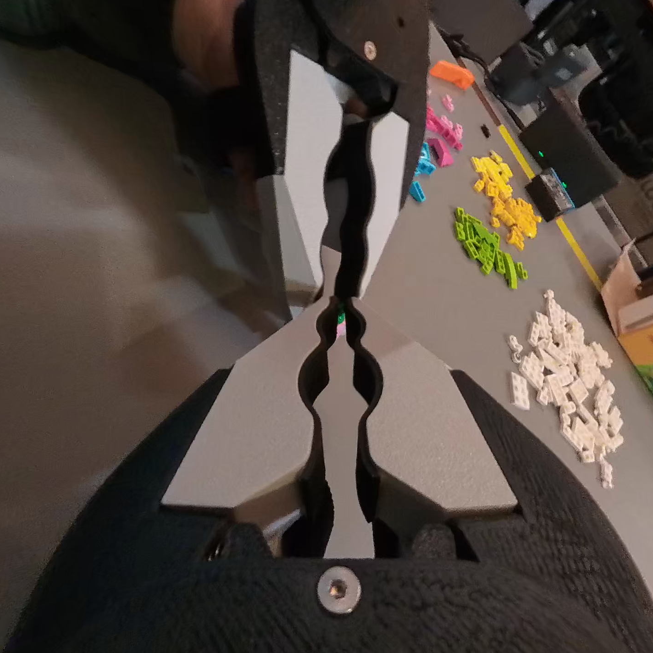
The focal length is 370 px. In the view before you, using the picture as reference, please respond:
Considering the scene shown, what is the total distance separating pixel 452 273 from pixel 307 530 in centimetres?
20.8

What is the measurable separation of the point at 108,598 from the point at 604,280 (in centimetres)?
55.8

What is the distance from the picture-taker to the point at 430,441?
2.95 inches

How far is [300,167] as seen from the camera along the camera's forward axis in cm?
13.7

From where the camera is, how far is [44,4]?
0.156 meters

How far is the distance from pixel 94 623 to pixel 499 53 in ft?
2.279

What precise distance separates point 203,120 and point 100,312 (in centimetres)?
12.8

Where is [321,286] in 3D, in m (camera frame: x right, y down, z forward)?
(-0.002, -0.016, 0.153)

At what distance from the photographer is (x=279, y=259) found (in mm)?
148

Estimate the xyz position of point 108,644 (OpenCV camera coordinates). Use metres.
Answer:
(-0.026, 0.039, 0.046)

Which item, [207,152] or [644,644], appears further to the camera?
[207,152]

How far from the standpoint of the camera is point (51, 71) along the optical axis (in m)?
0.175

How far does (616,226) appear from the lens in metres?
3.047

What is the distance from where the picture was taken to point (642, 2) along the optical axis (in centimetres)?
117.5

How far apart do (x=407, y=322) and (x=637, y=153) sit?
7.226 ft

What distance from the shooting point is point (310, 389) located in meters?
0.101

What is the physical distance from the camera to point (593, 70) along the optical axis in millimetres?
3214

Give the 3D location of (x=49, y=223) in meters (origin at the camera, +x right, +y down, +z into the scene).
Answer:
(-0.107, -0.040, 0.149)
